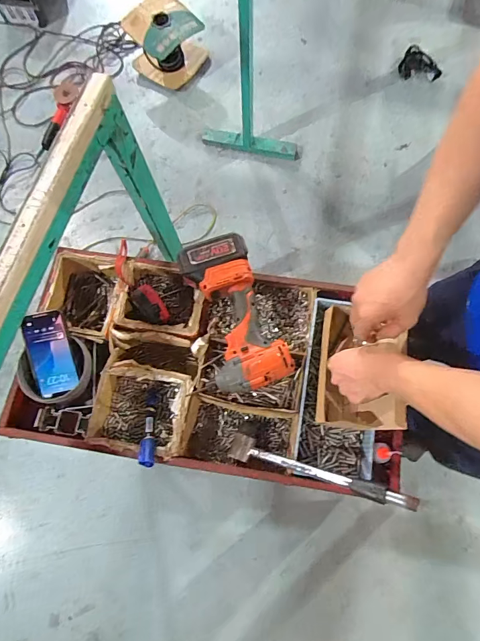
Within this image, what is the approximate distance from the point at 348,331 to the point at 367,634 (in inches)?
39.99

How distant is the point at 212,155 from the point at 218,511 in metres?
1.359

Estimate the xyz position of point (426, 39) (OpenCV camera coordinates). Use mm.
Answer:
(817, -1219, 1671)

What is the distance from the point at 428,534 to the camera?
110.2cm

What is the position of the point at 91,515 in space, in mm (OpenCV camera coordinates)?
(-461, 609, 1150)

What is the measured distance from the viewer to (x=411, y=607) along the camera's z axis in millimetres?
1056

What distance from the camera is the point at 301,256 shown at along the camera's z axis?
1.439 m

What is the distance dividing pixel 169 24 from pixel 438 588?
2300 mm

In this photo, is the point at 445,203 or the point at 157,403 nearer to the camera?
the point at 445,203

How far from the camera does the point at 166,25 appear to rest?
1.635 meters

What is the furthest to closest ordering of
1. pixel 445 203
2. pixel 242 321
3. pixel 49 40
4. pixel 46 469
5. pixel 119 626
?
pixel 49 40 > pixel 46 469 > pixel 119 626 > pixel 242 321 > pixel 445 203

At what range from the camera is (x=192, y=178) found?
1572mm

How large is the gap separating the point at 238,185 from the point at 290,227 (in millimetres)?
285

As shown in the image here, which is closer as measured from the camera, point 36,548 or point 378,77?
point 36,548

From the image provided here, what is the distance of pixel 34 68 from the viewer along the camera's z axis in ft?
5.991

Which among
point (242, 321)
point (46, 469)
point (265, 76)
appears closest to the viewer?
point (242, 321)

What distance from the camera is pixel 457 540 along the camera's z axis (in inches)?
43.06

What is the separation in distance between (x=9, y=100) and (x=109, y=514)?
5.927 ft

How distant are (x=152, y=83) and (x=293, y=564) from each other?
6.586 ft

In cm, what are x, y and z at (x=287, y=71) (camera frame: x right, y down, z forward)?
(22.0, -110.7, 172.9)

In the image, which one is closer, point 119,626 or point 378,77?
point 119,626

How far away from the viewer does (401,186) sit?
1.493m

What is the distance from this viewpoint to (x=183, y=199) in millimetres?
1554
